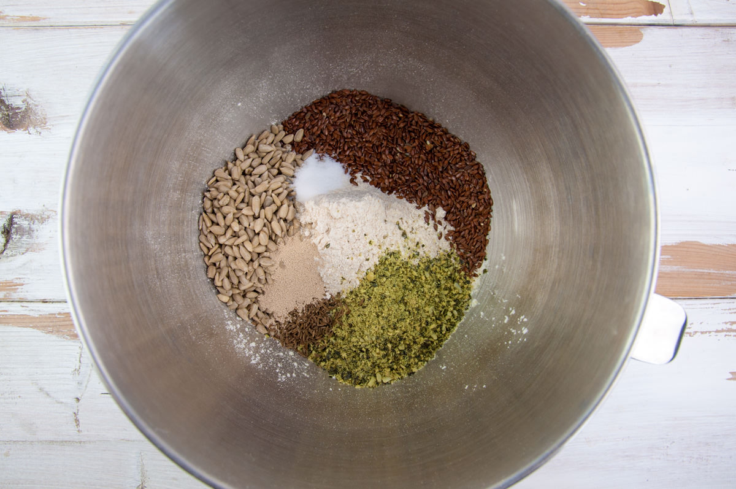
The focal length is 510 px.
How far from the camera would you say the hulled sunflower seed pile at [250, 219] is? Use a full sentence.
In camera coordinates, the hulled sunflower seed pile at [250, 219] has a depth of 24.3 cm.
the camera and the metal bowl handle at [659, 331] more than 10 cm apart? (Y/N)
Y
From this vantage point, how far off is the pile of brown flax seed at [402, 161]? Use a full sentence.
Measured from the camera, the pile of brown flax seed at [402, 161] is 25.2 cm away.
